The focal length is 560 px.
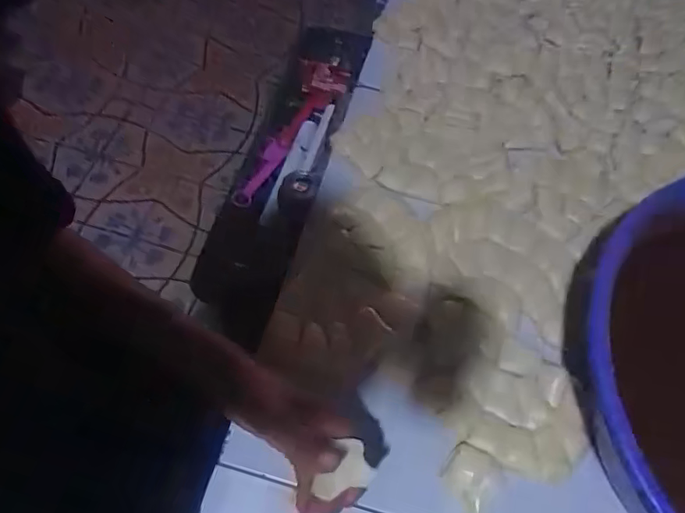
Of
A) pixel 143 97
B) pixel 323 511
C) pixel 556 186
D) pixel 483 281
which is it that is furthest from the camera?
pixel 143 97

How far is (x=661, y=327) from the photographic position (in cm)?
67.6

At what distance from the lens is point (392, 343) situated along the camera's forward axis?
0.561m

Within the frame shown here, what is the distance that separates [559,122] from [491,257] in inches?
9.36

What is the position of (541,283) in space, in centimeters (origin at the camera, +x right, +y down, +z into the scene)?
(21.6, 2.9, 61.0)

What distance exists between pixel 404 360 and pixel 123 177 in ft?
5.008

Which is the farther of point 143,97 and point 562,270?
point 143,97

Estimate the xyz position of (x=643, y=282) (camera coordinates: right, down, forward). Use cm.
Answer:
(36.5, 3.2, 68.2)

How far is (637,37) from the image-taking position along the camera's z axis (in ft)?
2.662

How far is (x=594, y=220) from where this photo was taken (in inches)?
25.32

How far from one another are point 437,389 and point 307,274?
0.569ft

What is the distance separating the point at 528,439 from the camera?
1.702 feet

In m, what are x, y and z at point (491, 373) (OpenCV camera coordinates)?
(0.147, 0.116, 0.554)

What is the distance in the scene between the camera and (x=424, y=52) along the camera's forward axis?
77.3 centimetres

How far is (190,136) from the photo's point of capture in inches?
76.75

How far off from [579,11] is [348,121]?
1.343 ft

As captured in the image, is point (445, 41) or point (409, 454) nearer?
point (409, 454)

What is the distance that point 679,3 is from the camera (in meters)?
0.816

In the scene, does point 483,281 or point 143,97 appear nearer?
point 483,281

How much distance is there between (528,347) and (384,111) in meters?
0.349

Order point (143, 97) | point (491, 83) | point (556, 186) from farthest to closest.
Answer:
1. point (143, 97)
2. point (491, 83)
3. point (556, 186)

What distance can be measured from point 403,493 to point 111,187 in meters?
1.577

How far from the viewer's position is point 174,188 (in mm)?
1831
